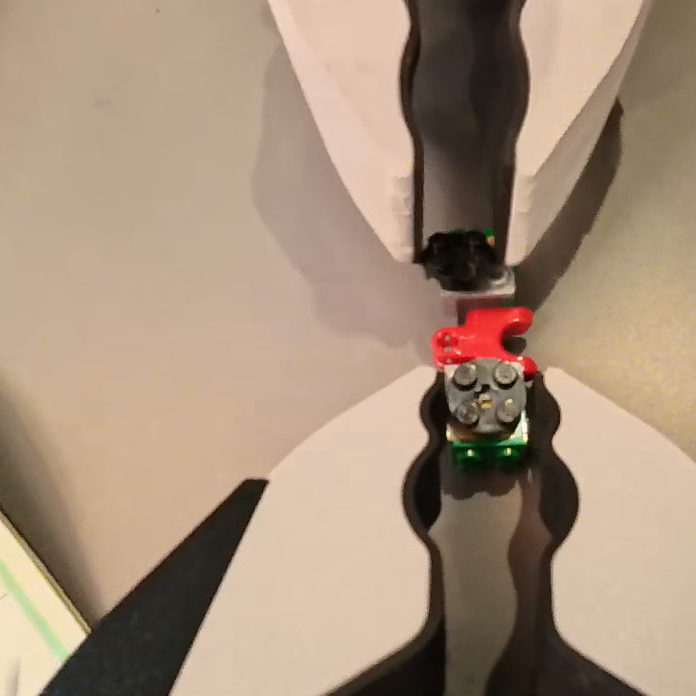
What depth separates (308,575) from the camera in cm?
7.9

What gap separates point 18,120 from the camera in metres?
0.22

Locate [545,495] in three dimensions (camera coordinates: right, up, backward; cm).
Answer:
(3.4, -2.5, -9.8)

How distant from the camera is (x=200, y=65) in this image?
0.21m

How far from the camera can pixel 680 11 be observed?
0.560 ft

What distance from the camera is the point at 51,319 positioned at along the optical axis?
0.19m

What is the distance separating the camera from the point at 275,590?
0.254ft

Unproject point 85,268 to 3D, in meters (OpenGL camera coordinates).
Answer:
(-0.066, 0.019, -0.192)

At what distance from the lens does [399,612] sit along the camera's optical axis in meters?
0.07

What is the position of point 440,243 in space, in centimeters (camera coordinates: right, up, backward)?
(2.2, 2.2, -13.7)

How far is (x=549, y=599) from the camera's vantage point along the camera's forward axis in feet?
0.23

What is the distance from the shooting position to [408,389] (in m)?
0.12
